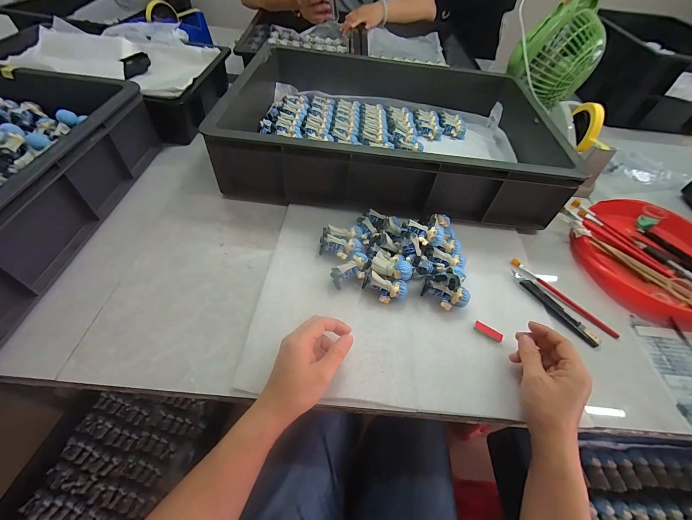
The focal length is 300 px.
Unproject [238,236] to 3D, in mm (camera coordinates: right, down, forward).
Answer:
(-173, -38, 474)

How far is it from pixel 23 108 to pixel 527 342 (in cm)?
86.0

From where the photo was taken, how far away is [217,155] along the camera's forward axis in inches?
18.41

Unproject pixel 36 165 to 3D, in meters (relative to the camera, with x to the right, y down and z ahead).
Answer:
(-0.362, -0.110, 0.347)

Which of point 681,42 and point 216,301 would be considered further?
point 681,42

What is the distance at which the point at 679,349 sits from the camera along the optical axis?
416mm

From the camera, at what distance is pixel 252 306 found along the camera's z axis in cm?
39.0

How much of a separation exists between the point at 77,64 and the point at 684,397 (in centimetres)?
108.7

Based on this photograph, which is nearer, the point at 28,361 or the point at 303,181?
the point at 28,361

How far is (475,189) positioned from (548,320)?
0.736 ft

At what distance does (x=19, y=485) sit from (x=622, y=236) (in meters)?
1.506

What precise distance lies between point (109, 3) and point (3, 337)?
1.270 m

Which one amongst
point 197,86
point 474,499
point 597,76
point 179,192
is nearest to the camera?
point 179,192

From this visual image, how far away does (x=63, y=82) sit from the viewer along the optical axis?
1.720 feet

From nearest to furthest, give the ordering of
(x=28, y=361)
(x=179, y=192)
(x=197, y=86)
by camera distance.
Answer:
(x=28, y=361)
(x=179, y=192)
(x=197, y=86)

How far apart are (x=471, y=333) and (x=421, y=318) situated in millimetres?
67

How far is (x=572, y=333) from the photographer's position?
0.414 m

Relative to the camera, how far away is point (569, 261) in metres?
0.511

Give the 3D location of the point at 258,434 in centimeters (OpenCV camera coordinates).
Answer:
(-8.1, 16.4, 27.8)

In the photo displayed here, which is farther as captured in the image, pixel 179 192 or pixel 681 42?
pixel 681 42

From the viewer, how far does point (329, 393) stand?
0.328 metres

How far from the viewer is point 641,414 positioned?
0.362m

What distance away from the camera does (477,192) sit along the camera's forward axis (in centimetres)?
49.2
